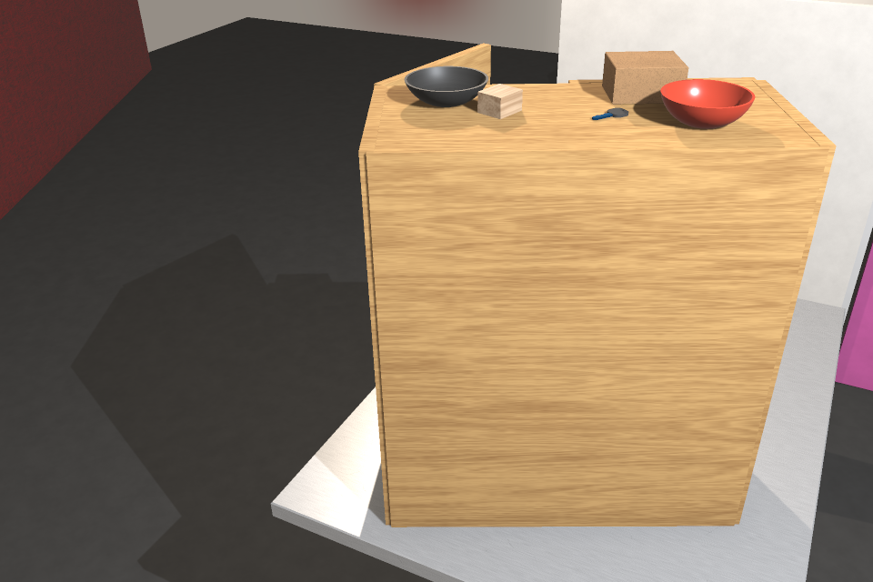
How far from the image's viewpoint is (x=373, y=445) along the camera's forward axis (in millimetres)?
1301

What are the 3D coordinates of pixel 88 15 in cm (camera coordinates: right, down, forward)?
(-208.7, -165.1, 487.7)

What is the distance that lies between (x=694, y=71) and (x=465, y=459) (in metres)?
1.16

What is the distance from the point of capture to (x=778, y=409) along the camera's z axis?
1356mm

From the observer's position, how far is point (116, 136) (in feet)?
15.68

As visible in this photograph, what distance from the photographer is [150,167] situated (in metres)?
4.38

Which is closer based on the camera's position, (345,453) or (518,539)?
(518,539)

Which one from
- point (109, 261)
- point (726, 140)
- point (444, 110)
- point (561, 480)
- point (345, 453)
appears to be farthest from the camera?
point (109, 261)

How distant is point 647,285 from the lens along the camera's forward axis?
93.8cm

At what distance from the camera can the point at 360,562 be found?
2125 millimetres

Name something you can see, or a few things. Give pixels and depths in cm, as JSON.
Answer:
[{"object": "key", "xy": [613, 114], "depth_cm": 93.4}, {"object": "bowl", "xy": [706, 98], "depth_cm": 94.1}]

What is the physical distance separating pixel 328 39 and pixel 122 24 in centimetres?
169.5

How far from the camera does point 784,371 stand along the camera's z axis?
144.4 centimetres

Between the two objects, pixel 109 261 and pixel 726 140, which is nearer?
pixel 726 140

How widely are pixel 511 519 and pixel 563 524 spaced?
0.07 m

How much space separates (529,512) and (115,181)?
3.69 metres

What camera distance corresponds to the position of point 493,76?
221.76 inches

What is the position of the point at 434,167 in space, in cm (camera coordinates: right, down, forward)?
(-0.2, -13.1, 86.4)
